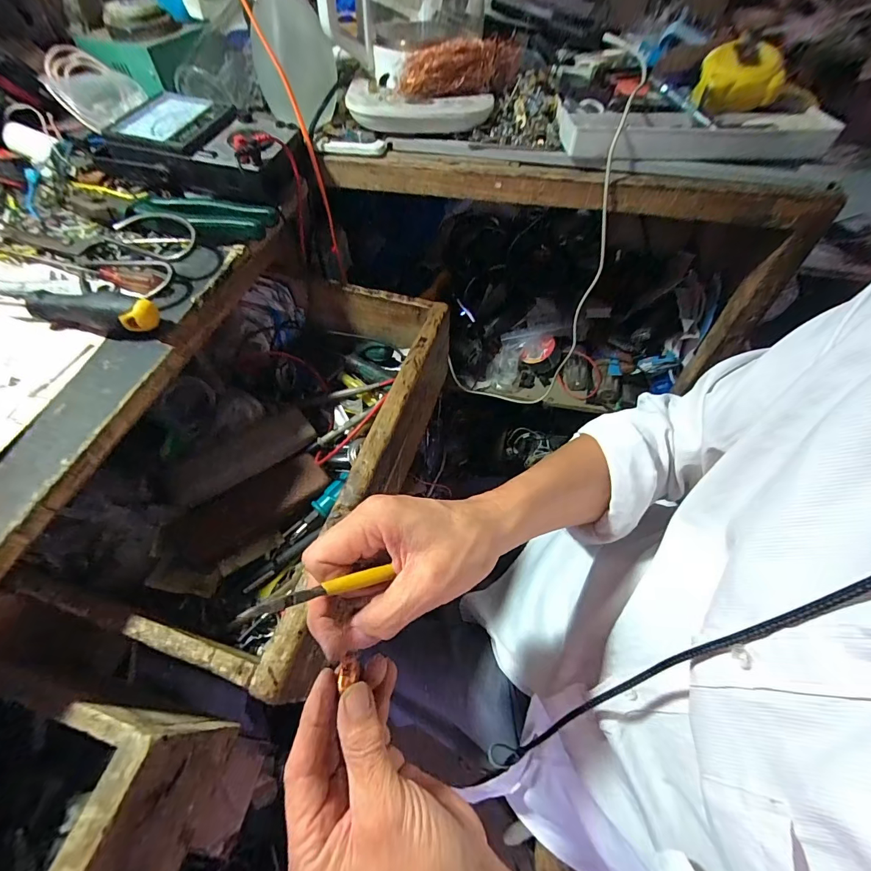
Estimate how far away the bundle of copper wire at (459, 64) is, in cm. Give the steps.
Edge pixels: (400, 72), (520, 63)
Physical size ≈ 13.5 cm
Apparent size = √((520 - 400)² + (72 - 63)²) = 120 px
Focal length ≈ 420 px
Depth = focal length · physical size / apparent size = 420 · 13.5 / 120 = 47.2 cm
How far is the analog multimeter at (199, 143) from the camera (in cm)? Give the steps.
Edge pixels: (102, 134), (292, 171)
Physical size ≈ 20.4 cm
Apparent size = √((292 - 102)² + (171 - 134)²) = 194 px
Depth = focal length · physical size / apparent size = 420 · 20.4 / 194 = 44.2 cm
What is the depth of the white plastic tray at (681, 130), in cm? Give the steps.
Edge pixels: (557, 132), (838, 135)
Physical size ≈ 29.2 cm
Apparent size = √((838 - 557)² + (135 - 132)²) = 281 px
Depth = focal length · physical size / apparent size = 420 · 29.2 / 281 = 43.6 cm
